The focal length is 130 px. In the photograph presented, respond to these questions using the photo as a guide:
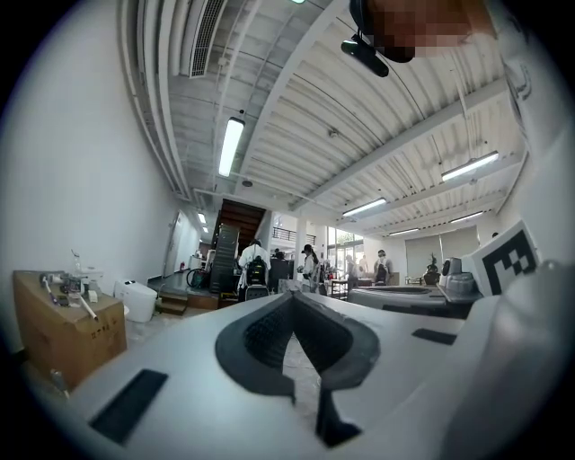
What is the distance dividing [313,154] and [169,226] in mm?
3849

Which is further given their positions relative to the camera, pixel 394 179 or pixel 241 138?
pixel 394 179

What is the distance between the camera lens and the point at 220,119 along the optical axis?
134.1cm

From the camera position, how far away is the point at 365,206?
2.83m

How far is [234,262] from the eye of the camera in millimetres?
3001

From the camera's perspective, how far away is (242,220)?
3.90 m

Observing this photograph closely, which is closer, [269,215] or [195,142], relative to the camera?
[195,142]

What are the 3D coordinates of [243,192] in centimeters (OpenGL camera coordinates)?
(-111.9, 84.7, -316.0)

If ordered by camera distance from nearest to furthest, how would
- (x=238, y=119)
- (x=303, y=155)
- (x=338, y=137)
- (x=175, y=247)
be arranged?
1. (x=238, y=119)
2. (x=338, y=137)
3. (x=303, y=155)
4. (x=175, y=247)

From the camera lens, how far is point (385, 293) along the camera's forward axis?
0.11 m

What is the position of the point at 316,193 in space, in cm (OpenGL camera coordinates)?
(58.8, 73.6, -287.3)

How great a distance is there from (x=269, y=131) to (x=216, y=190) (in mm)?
2139

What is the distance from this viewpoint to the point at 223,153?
1608 mm

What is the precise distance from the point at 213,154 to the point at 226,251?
2.07 metres

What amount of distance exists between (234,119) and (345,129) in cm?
136.4

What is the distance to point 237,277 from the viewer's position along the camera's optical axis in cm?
230.8

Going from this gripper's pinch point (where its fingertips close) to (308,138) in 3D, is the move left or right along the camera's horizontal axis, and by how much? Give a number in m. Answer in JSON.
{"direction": "right", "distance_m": 0.259}

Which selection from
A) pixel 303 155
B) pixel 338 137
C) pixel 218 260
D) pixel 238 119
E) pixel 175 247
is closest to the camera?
pixel 238 119

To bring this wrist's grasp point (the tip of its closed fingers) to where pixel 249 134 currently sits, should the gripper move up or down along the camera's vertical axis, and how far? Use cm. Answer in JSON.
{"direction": "up", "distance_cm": 138.1}

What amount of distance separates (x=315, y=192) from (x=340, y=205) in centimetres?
105.0

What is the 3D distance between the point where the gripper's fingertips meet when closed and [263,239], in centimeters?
374.7

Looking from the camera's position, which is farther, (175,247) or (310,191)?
(175,247)

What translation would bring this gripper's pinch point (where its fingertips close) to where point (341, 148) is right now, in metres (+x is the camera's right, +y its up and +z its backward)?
(0.778, 1.242, -1.693)

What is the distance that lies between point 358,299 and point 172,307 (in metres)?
2.92

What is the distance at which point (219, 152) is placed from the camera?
1.98 m

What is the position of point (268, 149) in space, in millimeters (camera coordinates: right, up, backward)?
(-340, 1228, -1951)

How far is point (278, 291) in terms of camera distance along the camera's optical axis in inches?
121.84
